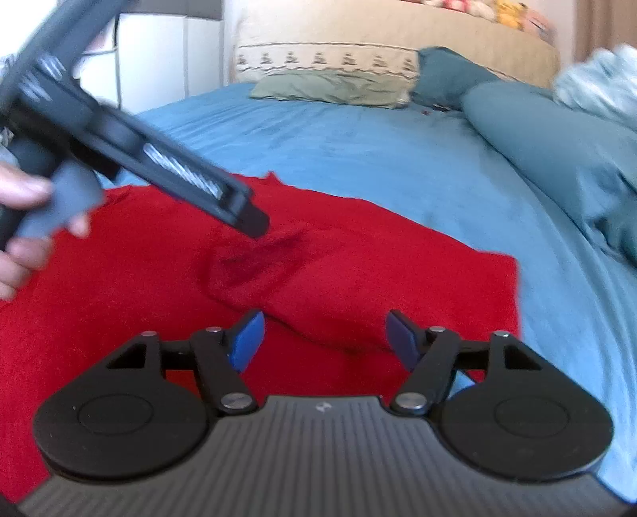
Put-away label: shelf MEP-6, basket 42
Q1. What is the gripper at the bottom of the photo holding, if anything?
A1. Nothing

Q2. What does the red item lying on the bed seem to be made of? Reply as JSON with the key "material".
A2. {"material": "fabric"}

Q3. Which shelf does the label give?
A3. MEP-6

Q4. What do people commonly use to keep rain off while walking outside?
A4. An umbrella

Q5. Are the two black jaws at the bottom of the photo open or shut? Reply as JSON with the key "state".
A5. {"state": "open"}

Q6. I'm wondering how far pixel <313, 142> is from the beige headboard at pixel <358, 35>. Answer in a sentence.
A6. The segment joining the beige headboard at pixel <358, 35> and pixel <313, 142> has a length of 1.138m.

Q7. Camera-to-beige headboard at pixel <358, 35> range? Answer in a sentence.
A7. The camera's distance to the beige headboard at pixel <358, 35> comes out to 1.199m.

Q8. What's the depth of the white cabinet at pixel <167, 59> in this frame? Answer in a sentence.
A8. The camera's distance to the white cabinet at pixel <167, 59> comes out to 1.093m.

